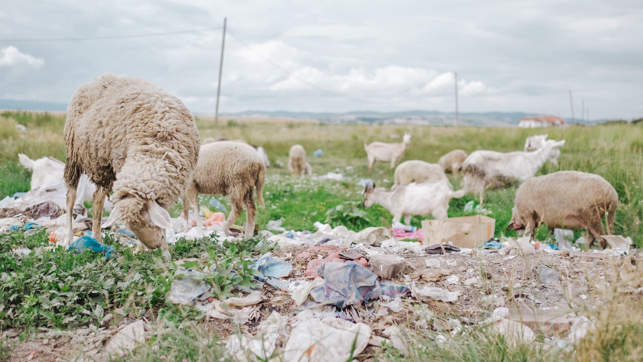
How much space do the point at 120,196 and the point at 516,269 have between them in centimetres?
342

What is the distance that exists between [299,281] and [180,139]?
190 cm

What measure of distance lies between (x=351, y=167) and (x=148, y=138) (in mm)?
13292

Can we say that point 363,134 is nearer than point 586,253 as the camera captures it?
No

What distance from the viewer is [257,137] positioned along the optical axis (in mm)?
23078

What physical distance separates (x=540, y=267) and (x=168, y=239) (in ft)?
12.7

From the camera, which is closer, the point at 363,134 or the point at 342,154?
the point at 342,154

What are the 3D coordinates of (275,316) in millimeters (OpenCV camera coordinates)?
(-315, 930, 3168)

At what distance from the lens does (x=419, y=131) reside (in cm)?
2766

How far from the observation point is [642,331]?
2.38 m

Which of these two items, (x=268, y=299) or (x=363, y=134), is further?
(x=363, y=134)

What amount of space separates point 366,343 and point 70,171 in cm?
424

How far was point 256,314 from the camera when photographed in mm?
3250

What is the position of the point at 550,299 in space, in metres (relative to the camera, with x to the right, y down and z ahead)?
(1.71, 0.89, 3.46)

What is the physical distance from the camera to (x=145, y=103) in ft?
15.4

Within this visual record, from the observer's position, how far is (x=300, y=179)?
13.4 m

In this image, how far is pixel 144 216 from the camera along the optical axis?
4086 mm

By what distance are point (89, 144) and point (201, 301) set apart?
2378mm

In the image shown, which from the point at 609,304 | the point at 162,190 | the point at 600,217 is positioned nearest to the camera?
the point at 609,304

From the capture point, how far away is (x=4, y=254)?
3.94 meters

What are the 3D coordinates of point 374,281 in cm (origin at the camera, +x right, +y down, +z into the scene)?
(40, 76, 352)

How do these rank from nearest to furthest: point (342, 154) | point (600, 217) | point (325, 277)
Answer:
point (325, 277), point (600, 217), point (342, 154)

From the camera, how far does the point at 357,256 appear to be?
4.07m
